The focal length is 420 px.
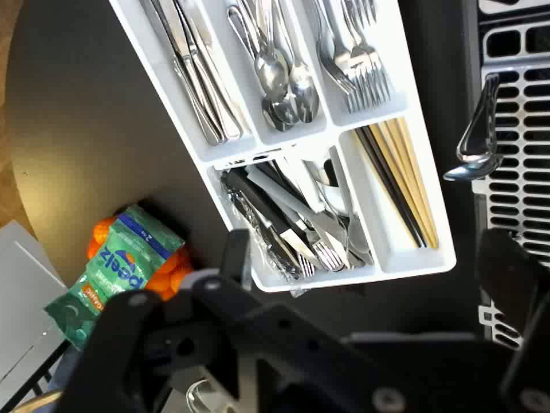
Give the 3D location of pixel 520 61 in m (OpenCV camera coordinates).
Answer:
(0.184, -0.109, 0.310)

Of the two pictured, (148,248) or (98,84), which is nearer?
(98,84)

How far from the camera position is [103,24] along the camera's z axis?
0.531 metres

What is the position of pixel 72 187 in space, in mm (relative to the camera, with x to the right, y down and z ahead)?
(-332, -31, 700)

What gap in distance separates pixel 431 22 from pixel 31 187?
665mm

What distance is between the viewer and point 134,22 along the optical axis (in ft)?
1.587

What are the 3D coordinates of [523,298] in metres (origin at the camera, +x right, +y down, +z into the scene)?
(0.077, 0.028, 0.127)

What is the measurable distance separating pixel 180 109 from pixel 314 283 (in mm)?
301

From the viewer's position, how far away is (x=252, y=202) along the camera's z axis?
56.9 centimetres

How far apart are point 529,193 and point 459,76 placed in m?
0.161

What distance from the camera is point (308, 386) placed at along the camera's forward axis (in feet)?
0.252

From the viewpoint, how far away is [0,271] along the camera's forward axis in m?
1.714

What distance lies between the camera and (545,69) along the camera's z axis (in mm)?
301

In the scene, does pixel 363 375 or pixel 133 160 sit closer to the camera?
pixel 363 375

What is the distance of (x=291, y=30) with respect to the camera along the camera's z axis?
1.514 ft

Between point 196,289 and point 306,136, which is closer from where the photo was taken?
point 196,289

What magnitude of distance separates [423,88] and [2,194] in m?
2.036

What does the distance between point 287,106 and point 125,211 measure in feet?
1.153

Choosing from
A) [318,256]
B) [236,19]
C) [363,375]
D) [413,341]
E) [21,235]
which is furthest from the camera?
[21,235]

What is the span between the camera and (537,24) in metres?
0.293

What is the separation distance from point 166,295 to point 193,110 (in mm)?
327

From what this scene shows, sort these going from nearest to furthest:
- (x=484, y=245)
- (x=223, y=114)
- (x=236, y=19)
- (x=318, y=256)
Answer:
(x=484, y=245), (x=236, y=19), (x=223, y=114), (x=318, y=256)

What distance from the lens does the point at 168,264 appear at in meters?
0.675
